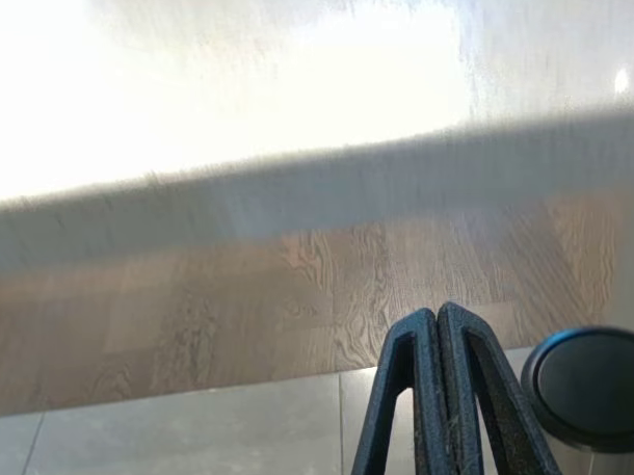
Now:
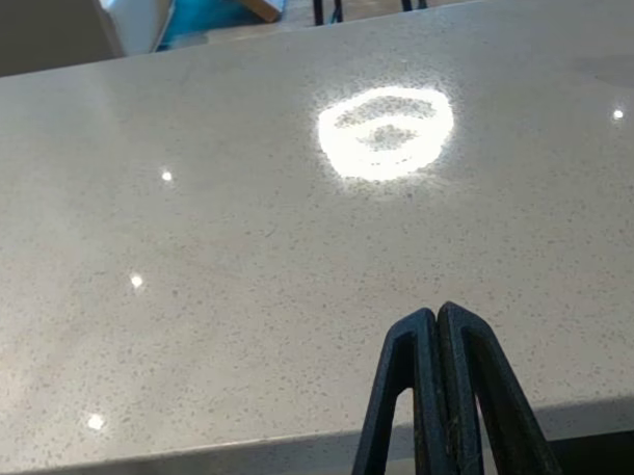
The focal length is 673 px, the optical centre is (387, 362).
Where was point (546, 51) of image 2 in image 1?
out of view
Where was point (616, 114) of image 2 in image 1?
out of view
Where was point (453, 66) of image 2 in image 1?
out of view
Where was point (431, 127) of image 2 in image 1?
out of view
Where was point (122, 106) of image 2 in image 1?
out of view
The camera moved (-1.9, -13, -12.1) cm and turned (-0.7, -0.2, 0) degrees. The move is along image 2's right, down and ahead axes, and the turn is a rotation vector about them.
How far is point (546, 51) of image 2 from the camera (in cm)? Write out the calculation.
In image 1: out of view, so can't triangulate
Estimated depth ≈ 69.8 cm
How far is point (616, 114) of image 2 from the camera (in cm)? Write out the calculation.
In image 1: out of view, so can't triangulate
Estimated depth ≈ 61.5 cm
